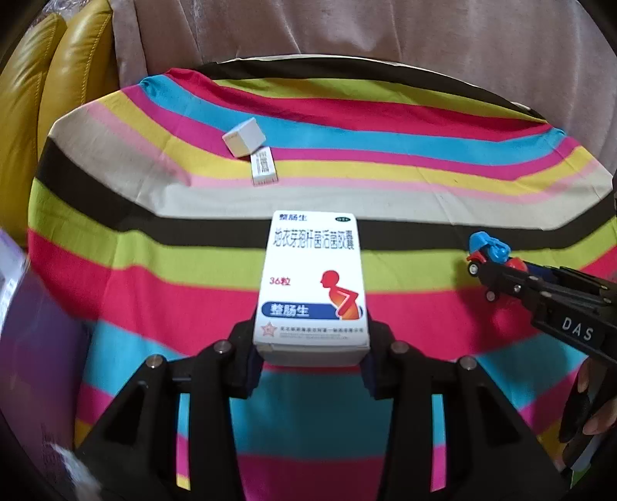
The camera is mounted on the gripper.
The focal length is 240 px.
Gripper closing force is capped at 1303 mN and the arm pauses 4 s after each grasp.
The striped cloth at x=424, y=200: more than 0.14 m from the lens or not? Return a boolean. -> True
Measure the spot at pixel x=223, y=361 to the striped cloth at x=424, y=200, straight line. [m] Just the number. -> 0.275
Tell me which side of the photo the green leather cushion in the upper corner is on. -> The leather cushion is yellow, not green, and it is on the left side.
Now find how far the spot at pixel x=132, y=227 is from the white medicine box at x=311, y=285. [m] Just the number. -> 0.214
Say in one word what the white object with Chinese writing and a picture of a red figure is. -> Box
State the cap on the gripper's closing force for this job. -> The gripper's closing force is capped at 1303 mN.
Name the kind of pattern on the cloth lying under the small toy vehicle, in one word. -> Stripes
